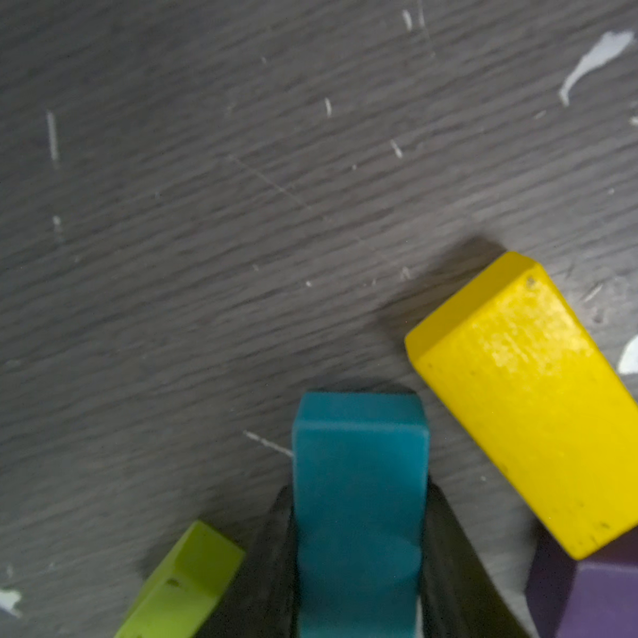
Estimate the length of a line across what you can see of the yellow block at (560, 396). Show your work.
Actual span ≈ 2.8 cm
Edges: (484, 450), (608, 364)
Span in pixels = √((608 - 484)² + (450 - 364)²) = 151 px
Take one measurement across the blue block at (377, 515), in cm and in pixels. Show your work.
Actual span ≈ 2.8 cm
Edges: (295, 515), (424, 515)
Span in pixels = 424 - 295 = 129 px
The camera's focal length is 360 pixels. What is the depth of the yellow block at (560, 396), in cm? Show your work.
Depth = focal length × actual span / span in pixels = 360 × 2.8 / 151 = 6.7 cm
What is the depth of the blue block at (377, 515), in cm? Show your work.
Depth = focal length × actual span / span in pixels = 360 × 2.8 / 129 = 7.8 cm
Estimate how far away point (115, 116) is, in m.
0.073
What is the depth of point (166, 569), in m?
0.087
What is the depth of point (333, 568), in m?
0.079
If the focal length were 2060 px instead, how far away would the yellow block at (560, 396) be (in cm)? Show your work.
Depth = focal length × actual span / span in pixels = 2060 × 2.8 / 151 = 38.2 cm
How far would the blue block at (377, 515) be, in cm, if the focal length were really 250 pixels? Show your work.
Depth = focal length × actual span / span in pixels = 250 × 2.8 / 129 = 5.4 cm
